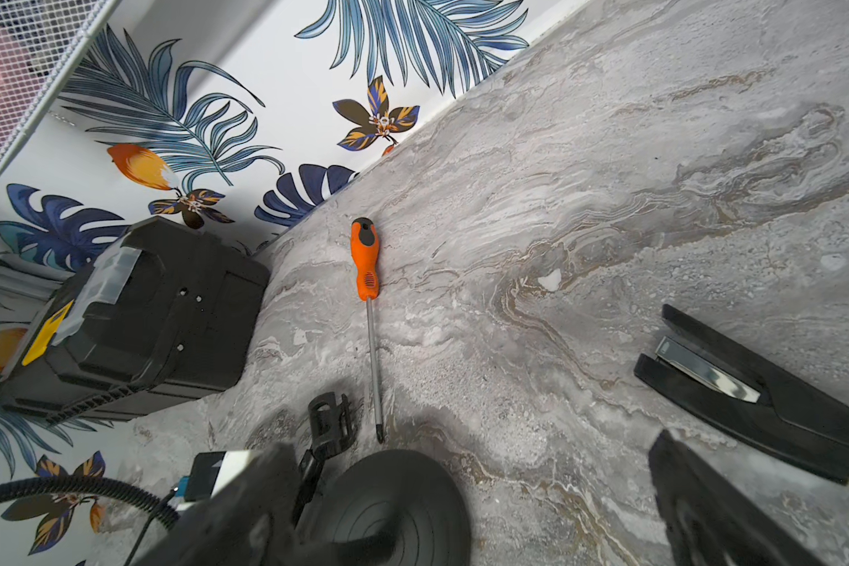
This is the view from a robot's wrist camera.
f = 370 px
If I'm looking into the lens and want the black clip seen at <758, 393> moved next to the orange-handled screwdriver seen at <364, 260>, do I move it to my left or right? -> Right
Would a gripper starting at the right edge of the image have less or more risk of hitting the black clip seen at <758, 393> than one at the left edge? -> More
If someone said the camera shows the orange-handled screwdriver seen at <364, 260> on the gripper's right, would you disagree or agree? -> Disagree
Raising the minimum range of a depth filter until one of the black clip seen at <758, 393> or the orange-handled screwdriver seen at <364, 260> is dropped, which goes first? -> The black clip
